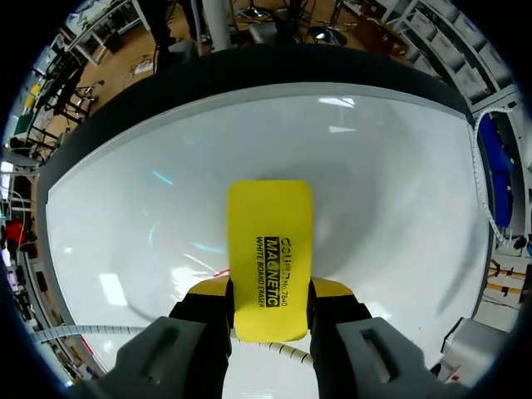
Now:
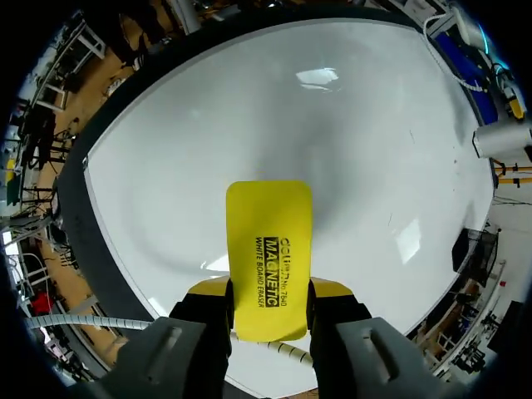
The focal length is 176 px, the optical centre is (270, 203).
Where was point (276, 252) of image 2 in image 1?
moved
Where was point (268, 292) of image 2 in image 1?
moved
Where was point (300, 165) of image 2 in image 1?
hidden
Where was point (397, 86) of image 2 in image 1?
[372, 267]
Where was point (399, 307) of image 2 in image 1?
out of view
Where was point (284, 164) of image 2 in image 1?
[146, 325]
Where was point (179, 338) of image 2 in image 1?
on the gripper
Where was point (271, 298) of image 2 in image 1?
moved
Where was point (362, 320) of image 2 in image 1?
on the gripper
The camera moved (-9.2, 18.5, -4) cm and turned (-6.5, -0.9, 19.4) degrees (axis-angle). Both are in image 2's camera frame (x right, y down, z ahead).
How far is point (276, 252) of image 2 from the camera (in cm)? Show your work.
In image 1: it moved, so can't triangulate
Depth by eye ≈ 8.9 cm
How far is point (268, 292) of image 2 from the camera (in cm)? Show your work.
In image 1: it moved, so can't triangulate
Depth by eye ≈ 8.8 cm
